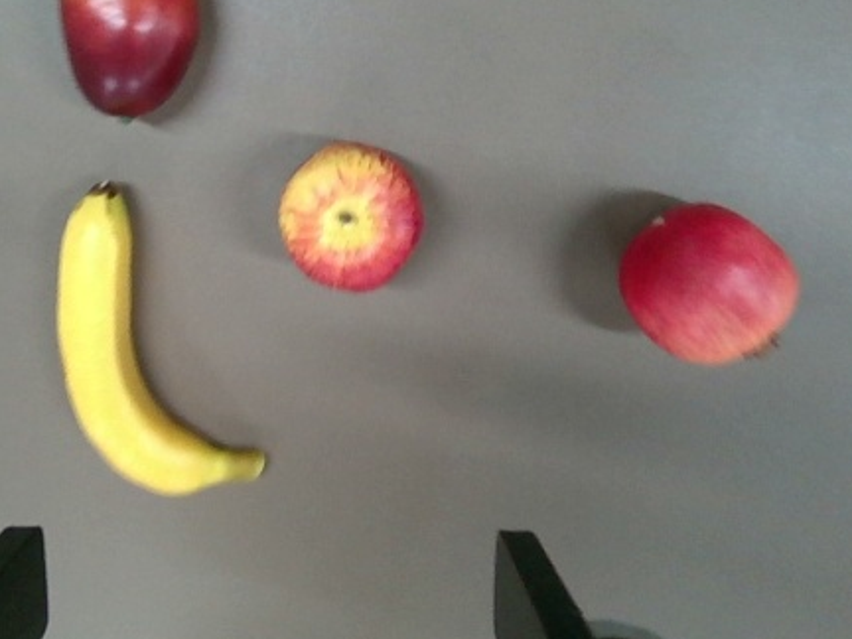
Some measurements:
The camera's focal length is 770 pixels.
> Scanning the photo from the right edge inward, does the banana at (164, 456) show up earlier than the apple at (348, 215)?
No
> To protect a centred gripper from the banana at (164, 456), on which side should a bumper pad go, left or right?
Left
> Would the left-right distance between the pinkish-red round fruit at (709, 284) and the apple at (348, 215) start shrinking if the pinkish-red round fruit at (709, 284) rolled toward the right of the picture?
No
